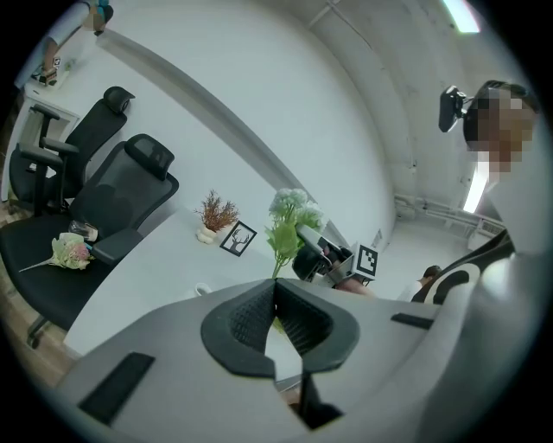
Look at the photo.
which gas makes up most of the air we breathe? nitrogen
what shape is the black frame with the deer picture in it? four-sided, roughly square
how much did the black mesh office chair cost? i can't tell the chair's price from a photo.
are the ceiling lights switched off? no, they're on
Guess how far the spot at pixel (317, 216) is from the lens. ~10.4 inches
